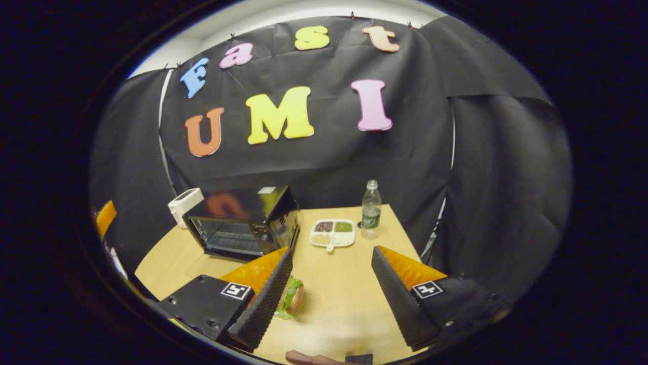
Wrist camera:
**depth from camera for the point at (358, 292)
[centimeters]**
Maybe 31.7 centimeters.

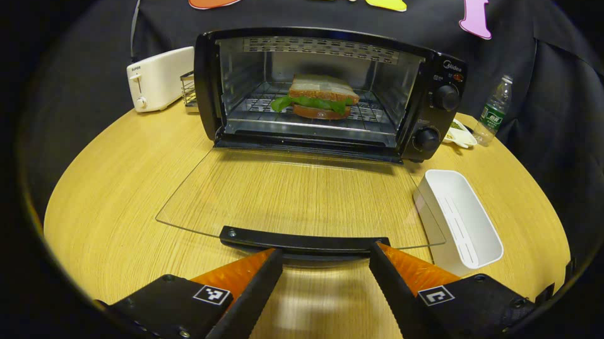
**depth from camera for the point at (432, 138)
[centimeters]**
Maybe 22.0 centimeters.

